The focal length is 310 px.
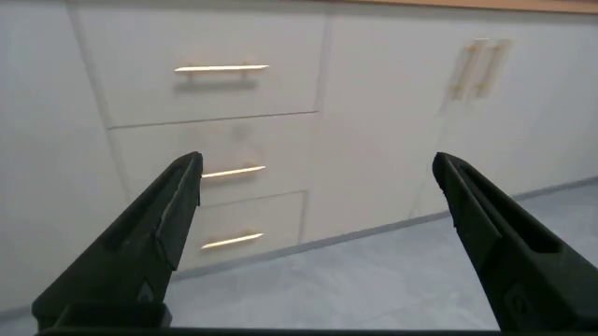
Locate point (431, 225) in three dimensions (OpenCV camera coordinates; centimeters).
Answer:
(51.1, 22.5, 116.1)

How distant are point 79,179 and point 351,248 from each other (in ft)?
2.647

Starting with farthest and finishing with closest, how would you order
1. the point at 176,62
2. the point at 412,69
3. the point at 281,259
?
the point at 281,259 → the point at 412,69 → the point at 176,62

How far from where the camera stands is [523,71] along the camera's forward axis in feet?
2.906

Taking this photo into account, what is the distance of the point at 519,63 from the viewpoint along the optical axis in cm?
85.8

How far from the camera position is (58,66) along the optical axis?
483 mm

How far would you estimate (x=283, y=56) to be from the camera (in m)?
0.605

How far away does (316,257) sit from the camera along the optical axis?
100.9 cm

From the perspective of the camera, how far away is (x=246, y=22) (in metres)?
0.542

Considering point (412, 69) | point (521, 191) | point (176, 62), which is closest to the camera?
point (176, 62)

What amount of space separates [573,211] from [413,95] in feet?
4.071

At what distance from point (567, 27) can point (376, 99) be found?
1.988ft

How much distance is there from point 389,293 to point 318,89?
650 millimetres

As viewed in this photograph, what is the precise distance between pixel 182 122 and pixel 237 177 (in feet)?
0.637

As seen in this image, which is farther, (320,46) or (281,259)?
(281,259)

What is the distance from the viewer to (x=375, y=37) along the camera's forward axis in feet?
2.142

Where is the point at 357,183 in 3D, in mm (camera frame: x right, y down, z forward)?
(179, 50, 913)

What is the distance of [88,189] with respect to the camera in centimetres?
62.5

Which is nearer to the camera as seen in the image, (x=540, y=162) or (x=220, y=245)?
(x=220, y=245)

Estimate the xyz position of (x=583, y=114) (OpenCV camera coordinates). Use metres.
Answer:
(1.099, -0.201, 1.162)

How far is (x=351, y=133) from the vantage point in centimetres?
78.7

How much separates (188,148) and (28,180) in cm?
29.4
